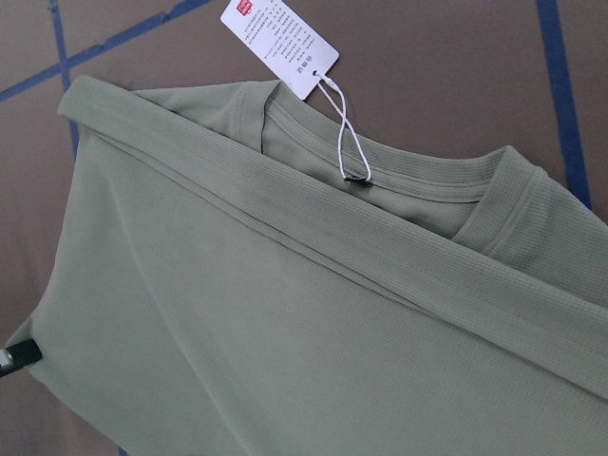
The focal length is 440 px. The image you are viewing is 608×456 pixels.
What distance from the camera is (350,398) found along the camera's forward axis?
0.999 ft

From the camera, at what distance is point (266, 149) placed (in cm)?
32.8

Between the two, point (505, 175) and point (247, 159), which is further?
point (247, 159)

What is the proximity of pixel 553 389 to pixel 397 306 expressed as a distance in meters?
0.100

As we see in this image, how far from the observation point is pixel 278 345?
0.327m

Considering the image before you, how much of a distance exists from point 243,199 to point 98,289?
0.177 meters

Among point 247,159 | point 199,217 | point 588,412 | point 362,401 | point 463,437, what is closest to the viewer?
point 588,412

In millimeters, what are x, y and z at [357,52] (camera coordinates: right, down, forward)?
(35, -116, 294)

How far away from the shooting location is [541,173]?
0.826ft

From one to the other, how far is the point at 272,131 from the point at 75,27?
0.231 m

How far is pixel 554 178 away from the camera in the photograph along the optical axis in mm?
249

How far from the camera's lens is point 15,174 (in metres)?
0.445

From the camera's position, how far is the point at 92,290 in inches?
15.88

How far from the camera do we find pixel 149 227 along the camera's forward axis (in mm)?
375

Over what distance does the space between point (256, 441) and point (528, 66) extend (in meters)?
0.316

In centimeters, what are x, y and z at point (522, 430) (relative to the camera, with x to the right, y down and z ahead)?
(13.0, 12.2, 26.2)

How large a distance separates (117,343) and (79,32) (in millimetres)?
284

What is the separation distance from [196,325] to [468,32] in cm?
28.6

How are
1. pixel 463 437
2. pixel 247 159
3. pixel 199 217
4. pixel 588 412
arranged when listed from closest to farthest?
pixel 588 412 → pixel 463 437 → pixel 247 159 → pixel 199 217

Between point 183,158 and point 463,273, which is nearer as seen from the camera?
point 463,273

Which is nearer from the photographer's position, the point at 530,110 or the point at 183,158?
the point at 530,110

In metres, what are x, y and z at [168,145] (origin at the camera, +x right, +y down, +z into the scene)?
(-0.111, -0.066, 0.358)

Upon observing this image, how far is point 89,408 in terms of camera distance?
41.4 centimetres
